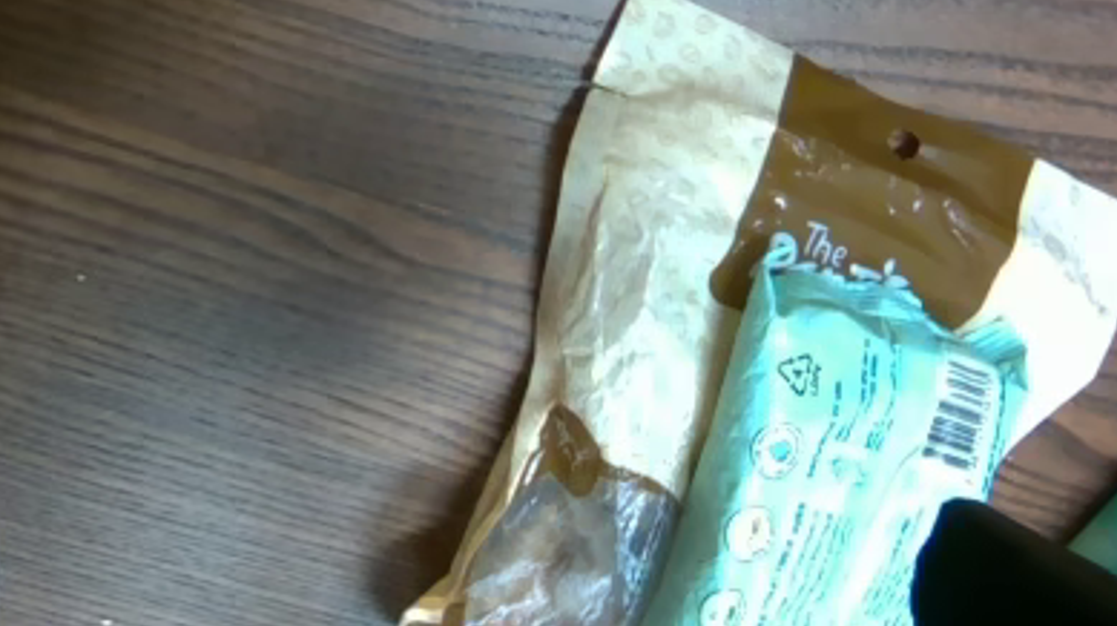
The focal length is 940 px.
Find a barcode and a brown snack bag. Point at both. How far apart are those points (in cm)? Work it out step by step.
Barcode: pixel (966, 406), depth ≈ 21.4 cm
Brown snack bag: pixel (742, 150), depth ≈ 21.7 cm
Offset across the image ≈ 7.9 cm
Depth offset = 21.7 - 21.4 = 0.3 cm
Straight-line distance = √(offset across the image² + depth offset²) = √(7.9² + 0.3²) = 7.9 cm
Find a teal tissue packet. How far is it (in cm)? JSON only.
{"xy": [868, 400], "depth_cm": 20.7}
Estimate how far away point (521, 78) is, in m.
0.23
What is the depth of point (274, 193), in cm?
23.4
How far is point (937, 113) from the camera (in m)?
0.23
